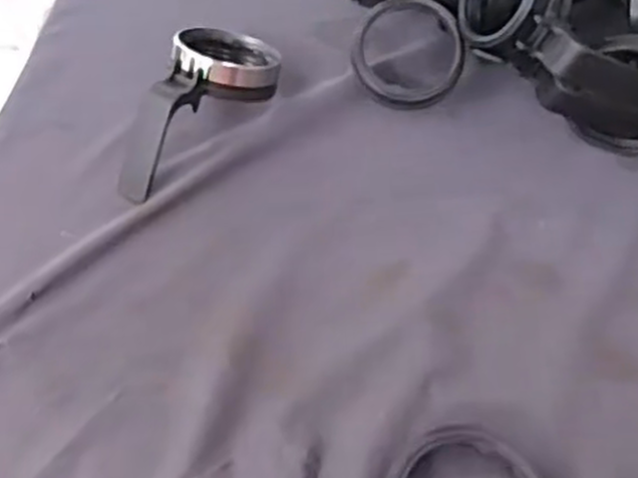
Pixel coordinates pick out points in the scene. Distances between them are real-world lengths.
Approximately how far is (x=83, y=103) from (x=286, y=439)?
259mm

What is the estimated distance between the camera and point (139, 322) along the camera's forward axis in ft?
1.389

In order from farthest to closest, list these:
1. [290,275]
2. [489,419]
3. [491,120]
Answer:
1. [491,120]
2. [290,275]
3. [489,419]

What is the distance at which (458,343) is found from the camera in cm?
41.3

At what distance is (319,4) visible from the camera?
1.911ft

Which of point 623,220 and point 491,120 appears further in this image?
point 491,120

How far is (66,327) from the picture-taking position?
16.52 inches

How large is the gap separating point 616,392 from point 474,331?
6.8 cm

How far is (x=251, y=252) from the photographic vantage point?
1.464 ft

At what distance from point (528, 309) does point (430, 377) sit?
2.55 inches

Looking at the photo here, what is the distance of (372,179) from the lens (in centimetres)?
46.9

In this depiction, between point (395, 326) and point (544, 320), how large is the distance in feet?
0.243

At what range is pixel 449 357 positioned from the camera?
40.9 cm

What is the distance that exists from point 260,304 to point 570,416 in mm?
157

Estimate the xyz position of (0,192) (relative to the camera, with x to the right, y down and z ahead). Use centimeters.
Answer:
(-19.4, -2.8, 47.0)

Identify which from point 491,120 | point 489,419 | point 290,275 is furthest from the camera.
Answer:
point 491,120

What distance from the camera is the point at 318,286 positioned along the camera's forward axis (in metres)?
0.432

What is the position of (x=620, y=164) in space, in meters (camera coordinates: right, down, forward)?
(0.174, -0.045, 0.478)

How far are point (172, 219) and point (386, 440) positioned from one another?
17.1cm

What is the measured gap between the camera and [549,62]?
0.446 meters

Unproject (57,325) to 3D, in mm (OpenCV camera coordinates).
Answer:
(-139, 45, 420)
